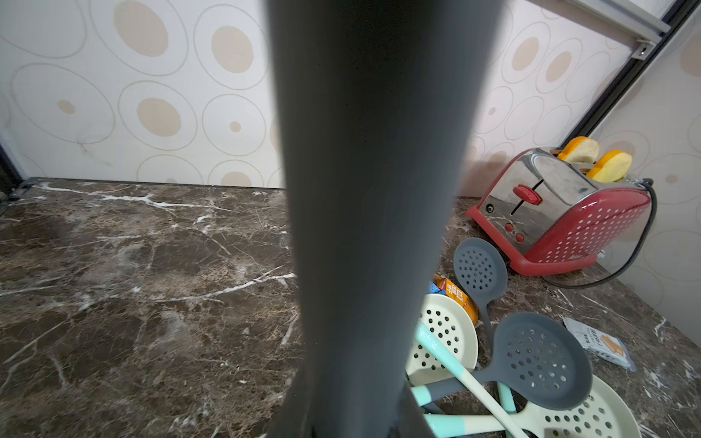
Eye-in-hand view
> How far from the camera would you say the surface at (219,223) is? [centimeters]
39.4 centimeters
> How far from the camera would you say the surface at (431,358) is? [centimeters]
29.4 centimeters
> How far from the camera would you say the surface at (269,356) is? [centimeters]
27.3 centimeters
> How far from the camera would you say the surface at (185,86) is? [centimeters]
38.3 centimeters
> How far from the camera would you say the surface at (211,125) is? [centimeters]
42.7 centimeters
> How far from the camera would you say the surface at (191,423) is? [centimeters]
21.9 centimeters
